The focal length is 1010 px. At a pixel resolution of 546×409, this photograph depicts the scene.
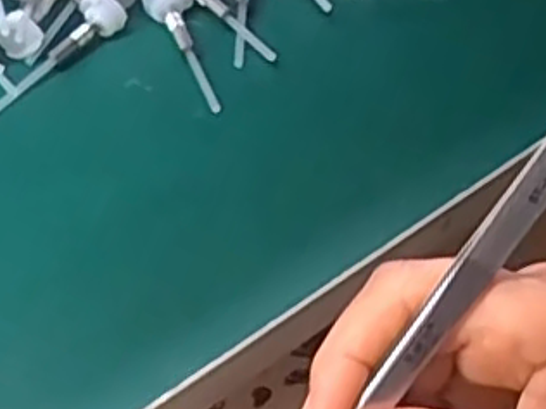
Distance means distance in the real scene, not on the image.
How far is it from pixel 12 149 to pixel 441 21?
0.18m

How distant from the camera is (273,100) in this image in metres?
0.38

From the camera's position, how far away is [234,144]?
369mm

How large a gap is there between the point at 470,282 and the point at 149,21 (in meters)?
0.22

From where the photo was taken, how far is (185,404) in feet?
0.96

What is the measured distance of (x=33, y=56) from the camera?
0.40 m

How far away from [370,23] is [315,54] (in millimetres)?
32

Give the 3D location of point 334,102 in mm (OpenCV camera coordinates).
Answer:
(23, -38, 384)

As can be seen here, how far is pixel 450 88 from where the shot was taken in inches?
15.11

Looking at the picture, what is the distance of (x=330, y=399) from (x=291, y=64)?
0.611 feet

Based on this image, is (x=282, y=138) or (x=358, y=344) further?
(x=282, y=138)

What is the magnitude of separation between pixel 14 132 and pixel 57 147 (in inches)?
0.71

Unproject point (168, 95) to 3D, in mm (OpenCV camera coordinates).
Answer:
(-40, -41, 384)

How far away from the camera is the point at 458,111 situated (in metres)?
0.38

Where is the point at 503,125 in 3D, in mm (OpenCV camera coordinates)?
(83, -29, 368)

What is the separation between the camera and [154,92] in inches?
15.16

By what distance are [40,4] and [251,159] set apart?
11.0cm

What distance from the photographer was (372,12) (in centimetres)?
42.0

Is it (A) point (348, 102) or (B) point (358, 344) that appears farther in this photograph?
(A) point (348, 102)

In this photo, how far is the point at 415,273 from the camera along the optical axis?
24.0 cm
